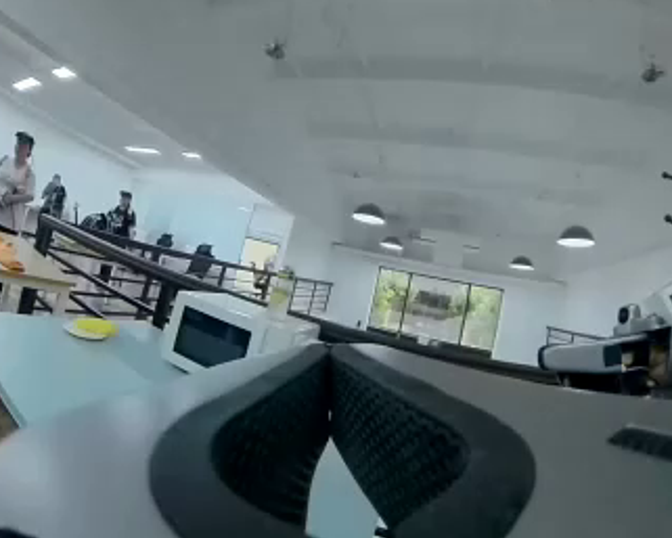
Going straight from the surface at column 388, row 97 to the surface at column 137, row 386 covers 3.936 m.
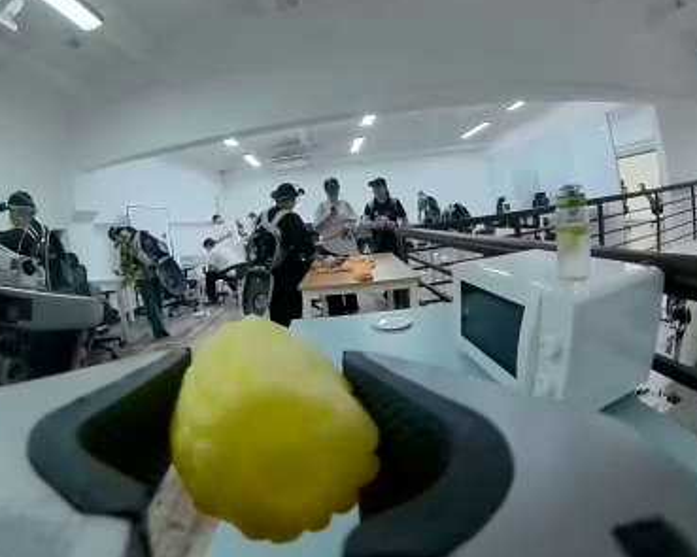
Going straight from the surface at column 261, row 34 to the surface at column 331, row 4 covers 0.792 m.
